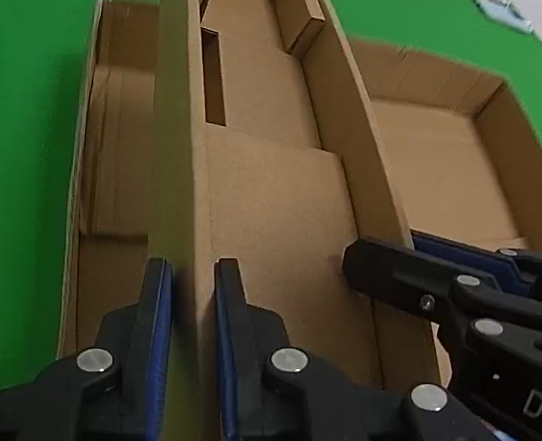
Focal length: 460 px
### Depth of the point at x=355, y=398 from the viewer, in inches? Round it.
about 3 in

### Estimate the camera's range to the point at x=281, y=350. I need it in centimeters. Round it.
about 9 cm

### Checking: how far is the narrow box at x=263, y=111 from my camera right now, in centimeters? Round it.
about 22 cm

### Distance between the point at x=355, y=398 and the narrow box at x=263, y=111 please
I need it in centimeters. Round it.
about 16 cm

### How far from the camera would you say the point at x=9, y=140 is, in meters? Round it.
about 0.28 m

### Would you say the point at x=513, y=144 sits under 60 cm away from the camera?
yes

